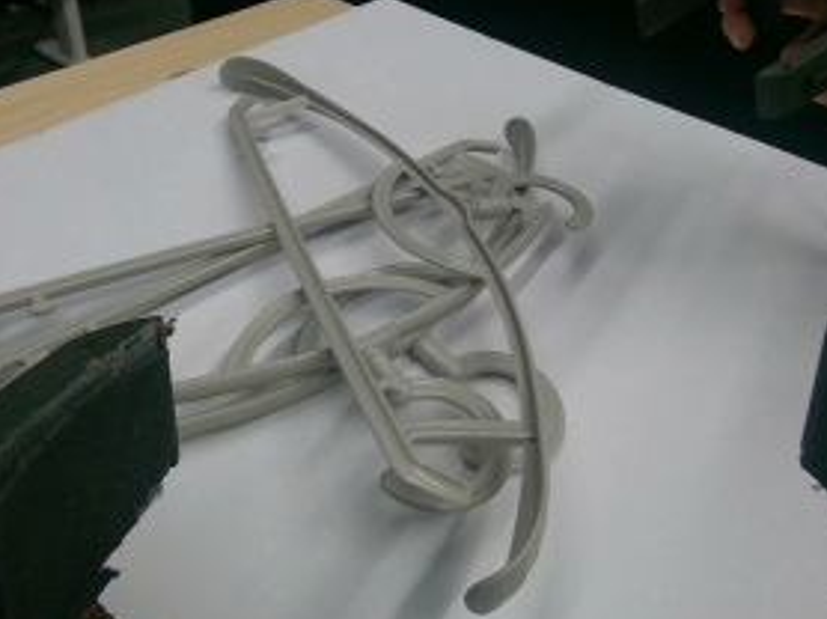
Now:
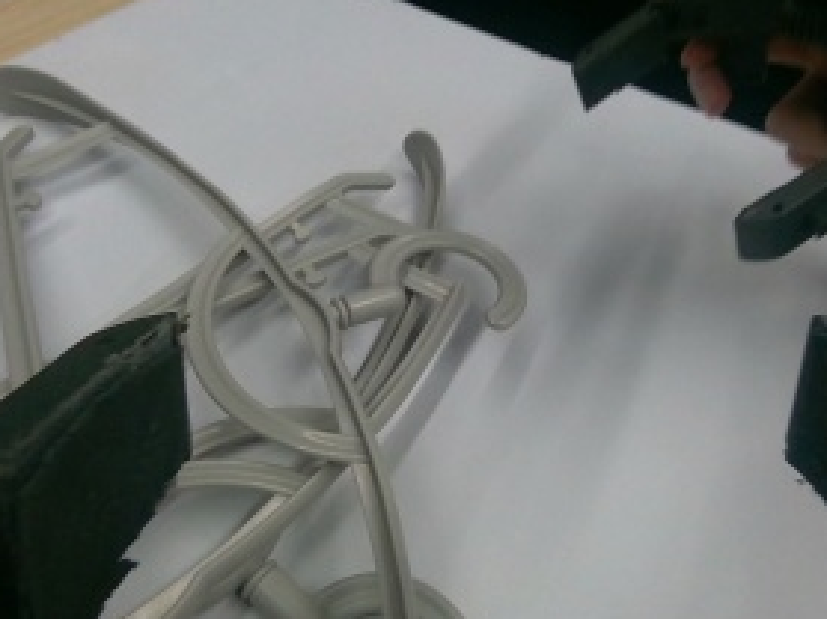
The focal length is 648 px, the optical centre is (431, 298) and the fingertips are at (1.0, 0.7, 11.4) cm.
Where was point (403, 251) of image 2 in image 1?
[509, 183]
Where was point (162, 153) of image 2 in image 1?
[345, 115]
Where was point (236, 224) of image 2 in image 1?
[400, 158]
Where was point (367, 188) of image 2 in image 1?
[481, 150]
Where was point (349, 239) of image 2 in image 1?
[471, 177]
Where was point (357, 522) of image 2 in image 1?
[488, 323]
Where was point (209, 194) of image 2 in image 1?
[380, 141]
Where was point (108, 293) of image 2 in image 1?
[313, 194]
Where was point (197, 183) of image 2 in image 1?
[372, 134]
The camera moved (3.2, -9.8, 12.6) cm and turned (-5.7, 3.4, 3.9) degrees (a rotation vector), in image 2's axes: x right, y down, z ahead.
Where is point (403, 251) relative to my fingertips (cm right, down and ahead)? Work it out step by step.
Same point in image 1: (509, 183)
Lens distortion: small
With the camera's turn undone = (509, 183) rotated by (5.7, -3.4, -3.9) degrees = (461, 112)
Shift in y = 112 - 251 = -139 px
Pixels from centre = 112 - 298 = -186 px
Depth = (focal length * move down - pixels from centre * move ahead) / shift = (648 * (-9.8) - (-186) * 12.6) / (-139) = (-6350.4 - (-2343.6)) / (-139) = -4006.8 / (-139) = 28.8 cm
Right of the camera = (x - centre x) * depth / focal length = (403 - 431) * 28.8 / 648 = -1.2 cm
Down from the camera = (y - centre y) * depth / focal length = (251 - 298) * 28.8 / 648 = -2.1 cm
Offset = (right, down, depth) - fingertips = (-1.2, -2.1, 28.8) - (1.0, 0.7, 11.4) = (-2.2, -2.8, 17.4) cm
Is that point where the fingertips would close? no
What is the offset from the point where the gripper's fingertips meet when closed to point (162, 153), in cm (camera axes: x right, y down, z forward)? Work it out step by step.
Same point in image 1: (345, 115)
Lens distortion: small
With the camera's turn undone = (345, 115) rotated by (5.7, -3.4, -3.9) degrees = (287, 49)
Shift in x = 287 - 162 = 125 px
Pixels from centre = 287 - 431 = -144 px
Depth = (focal length * move right - pixels from centre * move ahead) / shift = (648 * 3.2 - (-144) * 12.6) / 125 = (2073.6 - (-1814.4)) / 125 = 3888 / 125 = 31.1 cm
Right of the camera = (x - centre x) * depth / focal length = (162 - 431) * 31.1 / 648 = -12.9 cm
Down from the camera = (y - centre y) * depth / focal length = (153 - 298) * 31.1 / 648 = -7.0 cm
Offset = (right, down, depth) - fingertips = (-12.9, -7.0, 31.1) - (1.0, 0.7, 11.4) = (-13.9, -7.7, 19.7) cm
Is that point where the fingertips would close? no
